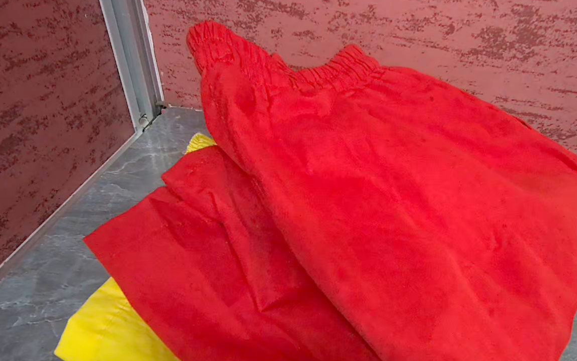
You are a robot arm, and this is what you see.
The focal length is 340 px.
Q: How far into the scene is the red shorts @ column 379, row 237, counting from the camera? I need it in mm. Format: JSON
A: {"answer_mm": 172}
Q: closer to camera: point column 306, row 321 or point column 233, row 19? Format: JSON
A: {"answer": "point column 306, row 321"}
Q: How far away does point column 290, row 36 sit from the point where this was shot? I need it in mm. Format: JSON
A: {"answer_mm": 420}
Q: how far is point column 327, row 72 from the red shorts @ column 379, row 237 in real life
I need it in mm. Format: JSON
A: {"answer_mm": 193}
